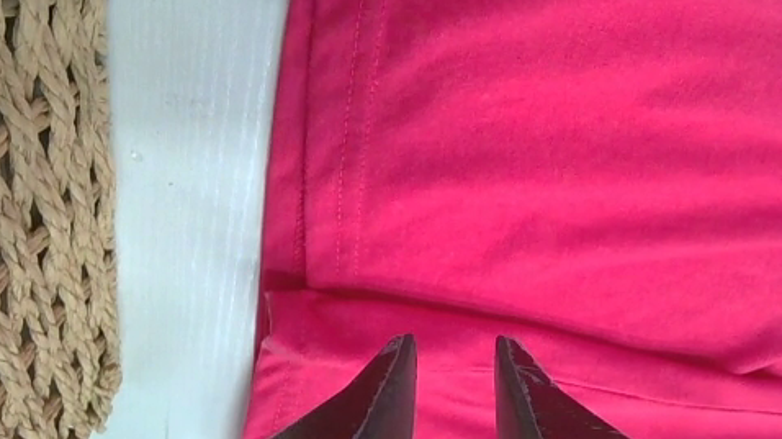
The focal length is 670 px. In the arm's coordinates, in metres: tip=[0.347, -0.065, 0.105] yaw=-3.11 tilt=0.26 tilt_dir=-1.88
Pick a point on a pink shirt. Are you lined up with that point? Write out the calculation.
Pink shirt: pixel (620, 164)
Where the gripper would land: (433, 158)
Offset right in the image ≈ 0.064 m
Offset up in the image ≈ -0.004 m
Image right, in the arm's axes = (cos(yaw), sin(yaw)) = (cos(-3.11), sin(-3.11)) = (-1.000, -0.032)
Image up, in the arm's axes = (-sin(yaw), cos(yaw)) = (0.032, -1.000)
Move = offset right × image right + offset up × image up = 0.064 × (-1.000, -0.032) + (-0.004) × (0.032, -1.000) = (-0.064, 0.002) m
Goal = tip + move = (0.347, -0.065) + (-0.064, 0.002) = (0.283, -0.063) m
Length of the move = √((-0.064)² + 0.002²) = 0.064 m
Lined up (within 0.02 m)? 0.064 ≥ 0.02, so no
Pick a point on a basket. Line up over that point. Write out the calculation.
Basket: pixel (15, 164)
Where the gripper would land: (433, 158)
Offset right in the image ≈ -0.103 m
Offset up in the image ≈ 0.027 m
Image right, in the arm's axes = (cos(yaw), sin(yaw)) = (cos(-3.11), sin(-3.11)) = (-1.000, -0.032)
Image up, in the arm's axes = (-sin(yaw), cos(yaw)) = (0.032, -1.000)
Move = offset right × image right + offset up × image up = -0.103 × (-1.000, -0.032) + 0.027 × (0.032, -1.000) = (0.104, -0.024) m
Goal = tip + move = (0.347, -0.065) + (0.104, -0.024) = (0.451, -0.089) m
Length of the move = √(0.104² + (-0.024)²) = 0.107 m
Lined up to begin with (within 0.02 m)? 0.107 ≥ 0.02, so no
